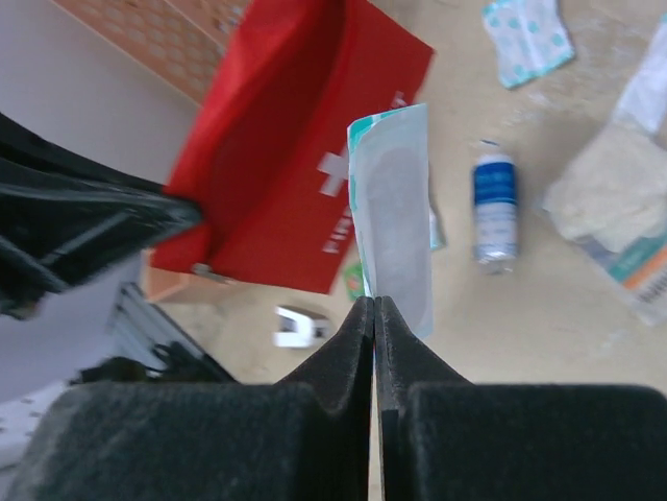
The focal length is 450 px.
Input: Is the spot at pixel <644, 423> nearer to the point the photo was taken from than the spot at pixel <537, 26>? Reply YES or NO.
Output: YES
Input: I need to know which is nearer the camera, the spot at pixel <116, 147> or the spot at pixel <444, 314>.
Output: spot at pixel <444, 314>
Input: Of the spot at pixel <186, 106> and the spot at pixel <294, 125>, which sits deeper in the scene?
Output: spot at pixel <186, 106>
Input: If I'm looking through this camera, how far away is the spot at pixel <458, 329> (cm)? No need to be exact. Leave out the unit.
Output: 38
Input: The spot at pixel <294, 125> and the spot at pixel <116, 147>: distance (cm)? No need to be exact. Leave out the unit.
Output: 30
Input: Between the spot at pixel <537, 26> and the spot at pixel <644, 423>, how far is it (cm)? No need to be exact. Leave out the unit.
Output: 41
